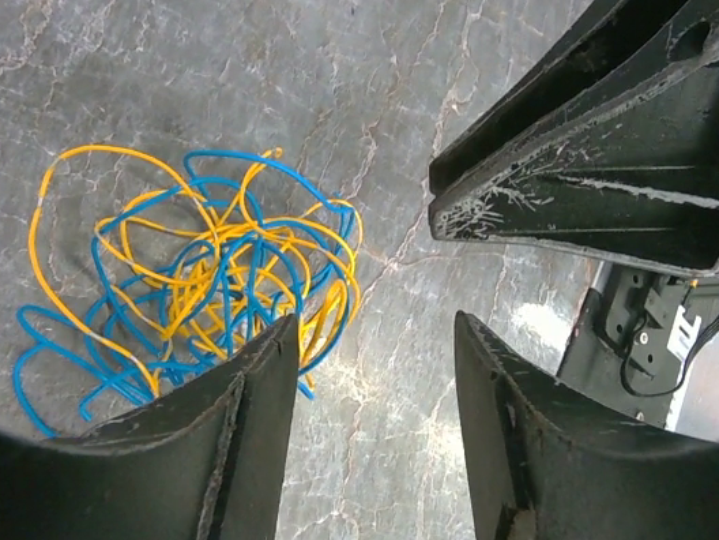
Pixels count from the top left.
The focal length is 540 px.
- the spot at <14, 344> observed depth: 19.5 cm
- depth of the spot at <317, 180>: 25.9 cm
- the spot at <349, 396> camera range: 25.8 cm
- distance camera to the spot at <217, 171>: 23.5 cm
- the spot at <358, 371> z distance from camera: 26.2 cm
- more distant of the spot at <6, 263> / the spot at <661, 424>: the spot at <661, 424>
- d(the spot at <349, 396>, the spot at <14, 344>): 13.9 cm
